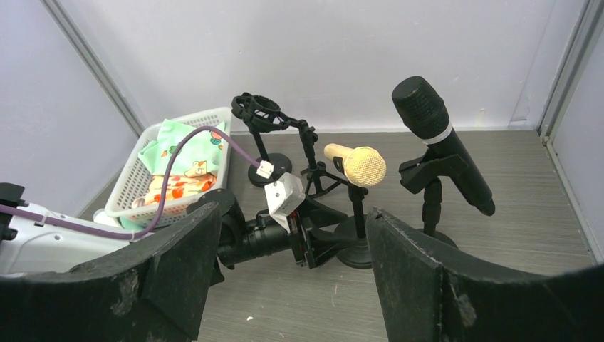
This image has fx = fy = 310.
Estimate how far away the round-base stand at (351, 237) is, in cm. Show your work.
Physical size ≈ 8.9 cm
Opposite edges: (349, 216), (354, 267)
Size in pixels = sqrt((354 - 349)^2 + (267 - 216)^2) = 51 px
Depth = focal length * physical size / size in pixels = 310 * 8.9 / 51 = 54.1 cm
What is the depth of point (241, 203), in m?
0.721
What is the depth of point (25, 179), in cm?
77.8
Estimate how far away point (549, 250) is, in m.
0.485
